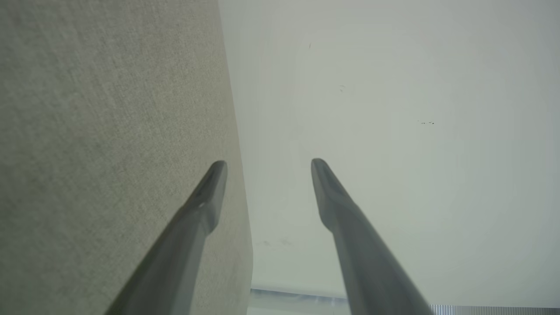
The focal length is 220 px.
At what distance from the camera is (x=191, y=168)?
23.6 centimetres

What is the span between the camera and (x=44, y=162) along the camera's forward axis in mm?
100

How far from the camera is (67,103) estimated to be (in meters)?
0.108

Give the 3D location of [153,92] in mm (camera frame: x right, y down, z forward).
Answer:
(-101, -46, 171)

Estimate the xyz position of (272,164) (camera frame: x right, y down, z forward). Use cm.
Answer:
(-2.4, 4.9, 74.6)

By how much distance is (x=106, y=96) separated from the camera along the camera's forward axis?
0.427ft

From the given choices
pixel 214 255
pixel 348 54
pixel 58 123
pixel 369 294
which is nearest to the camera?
pixel 369 294

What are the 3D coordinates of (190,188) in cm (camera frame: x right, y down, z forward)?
(-9.8, 4.2, 23.4)

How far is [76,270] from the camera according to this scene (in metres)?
0.118

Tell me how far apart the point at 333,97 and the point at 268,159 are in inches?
11.44

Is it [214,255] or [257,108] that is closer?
[214,255]

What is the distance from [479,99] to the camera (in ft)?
1.888

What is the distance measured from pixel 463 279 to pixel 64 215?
1522mm

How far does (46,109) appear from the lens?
99 mm

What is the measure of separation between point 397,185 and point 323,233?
381mm

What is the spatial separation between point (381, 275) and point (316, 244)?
1.031 metres

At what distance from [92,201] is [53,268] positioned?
0.039 m

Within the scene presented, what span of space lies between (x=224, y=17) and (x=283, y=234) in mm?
847

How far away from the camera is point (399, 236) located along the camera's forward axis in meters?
0.920

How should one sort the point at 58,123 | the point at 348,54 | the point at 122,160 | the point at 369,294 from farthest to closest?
the point at 348,54, the point at 122,160, the point at 58,123, the point at 369,294

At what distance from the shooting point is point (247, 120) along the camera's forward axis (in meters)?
0.658

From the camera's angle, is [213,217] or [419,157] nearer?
[213,217]

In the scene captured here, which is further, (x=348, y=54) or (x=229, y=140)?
(x=348, y=54)
